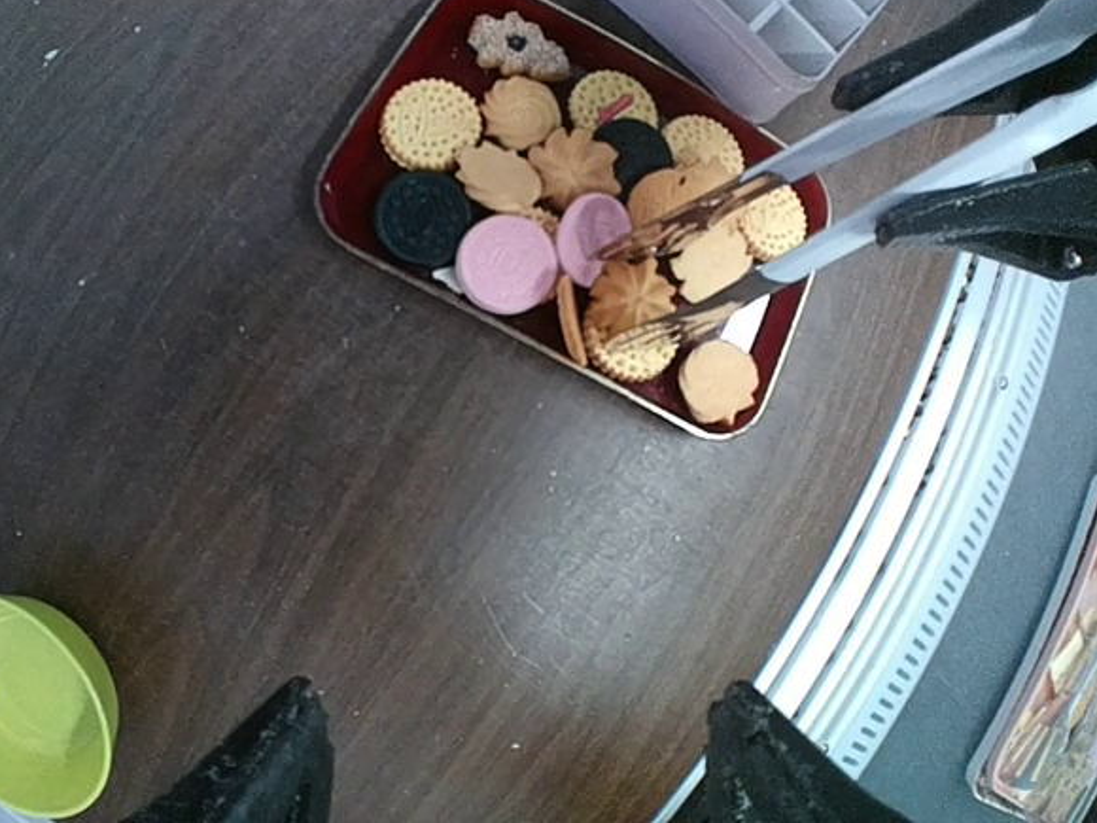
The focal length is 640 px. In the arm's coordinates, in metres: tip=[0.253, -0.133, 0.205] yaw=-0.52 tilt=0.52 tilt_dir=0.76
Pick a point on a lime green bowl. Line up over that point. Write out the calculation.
Lime green bowl: pixel (14, 685)
Going straight down, the gripper lands at: (450, 533)
Error right in the picture ≈ -0.229 m
Error up in the picture ≈ -0.087 m
Picture right, in the arm's axes = (cos(yaw), sin(yaw)) = (cos(-0.52), sin(-0.52)) = (0.868, -0.497)
Picture up, in the arm's axes = (-sin(yaw), cos(yaw)) = (0.497, 0.868)
Move = error right * picture right + error up * picture up = -0.229 * (0.868, -0.497) + (-0.087) * (0.497, 0.868) = (-0.242, 0.038) m
Goal = tip + move = (0.253, -0.133) + (-0.242, 0.038) = (0.011, -0.095) m
Length of the move = sqrt((-0.242)^2 + 0.038^2) = 0.245 m
Lined up to begin with (within 0.02 m)? 0.245 >= 0.02, so no
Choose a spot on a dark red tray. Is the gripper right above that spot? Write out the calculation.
Dark red tray: pixel (358, 169)
Going straight down, the gripper lands at: (450, 533)
Error right in the picture ≈ -0.046 m
Error up in the picture ≈ 0.169 m
Picture right, in the arm's axes = (cos(yaw), sin(yaw)) = (cos(-0.52), sin(-0.52)) = (0.868, -0.497)
Picture up, in the arm's axes = (-sin(yaw), cos(yaw)) = (0.497, 0.868)
Move = error right * picture right + error up * picture up = -0.046 * (0.868, -0.497) + 0.169 * (0.497, 0.868) = (0.044, 0.170) m
Goal = tip + move = (0.253, -0.133) + (0.044, 0.170) = (0.297, 0.037) m
Length of the move = sqrt(0.044^2 + 0.170^2) = 0.176 m
Lined up (within 0.02 m)? 0.176 >= 0.02, so no
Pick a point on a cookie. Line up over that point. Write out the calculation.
Cookie: pixel (430, 118)
Going straight down, the gripper lands at: (450, 533)
Error right in the picture ≈ -0.013 m
Error up in the picture ≈ 0.194 m
Picture right, in the arm's axes = (cos(yaw), sin(yaw)) = (cos(-0.52), sin(-0.52)) = (0.868, -0.497)
Picture up, in the arm's axes = (-sin(yaw), cos(yaw)) = (0.497, 0.868)
Move = error right * picture right + error up * picture up = -0.013 * (0.868, -0.497) + 0.194 * (0.497, 0.868) = (0.085, 0.175) m
Goal = tip + move = (0.253, -0.133) + (0.085, 0.175) = (0.338, 0.042) m
Length of the move = sqrt(0.085^2 + 0.175^2) = 0.195 m
Lined up to begin with (within 0.02 m)? 0.195 >= 0.02, so no
